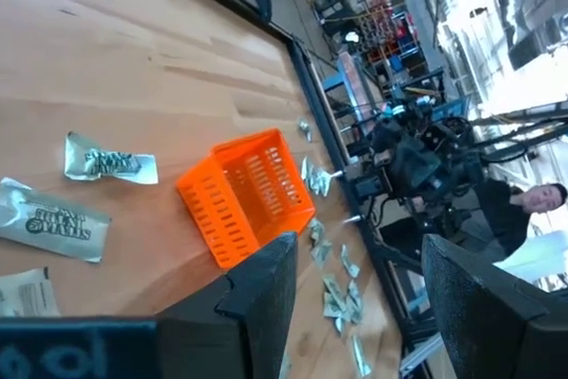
**Estimate how far the orange bin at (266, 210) sits to the left or right of the gripper tips.
(A) 9.3 centimetres right
(B) 9.3 centimetres left**
B

**Distance from the jaw tips to the orange bin along the approach axis?
(A) 29.0 centimetres
(B) 50.6 centimetres**
A

